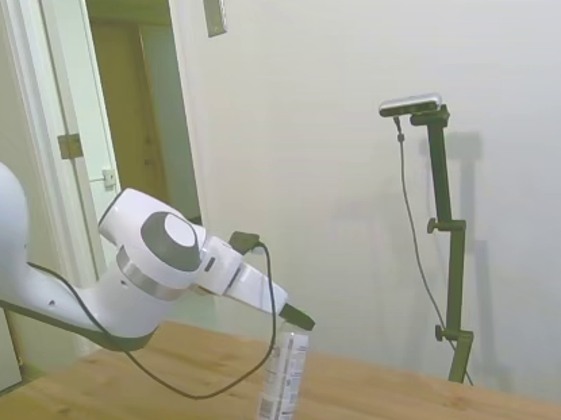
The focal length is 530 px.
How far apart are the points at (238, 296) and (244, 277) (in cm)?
2.6
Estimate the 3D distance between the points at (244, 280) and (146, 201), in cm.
16.6
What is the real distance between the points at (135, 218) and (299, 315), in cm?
29.6
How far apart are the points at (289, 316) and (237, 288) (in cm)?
13.7
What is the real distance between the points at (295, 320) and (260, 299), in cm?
12.6
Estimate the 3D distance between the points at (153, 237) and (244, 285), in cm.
14.4
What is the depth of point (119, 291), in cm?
63.6
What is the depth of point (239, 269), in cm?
70.4
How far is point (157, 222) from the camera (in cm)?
63.8
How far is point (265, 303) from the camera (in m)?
0.70
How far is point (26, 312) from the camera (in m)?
0.58
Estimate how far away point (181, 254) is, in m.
0.63
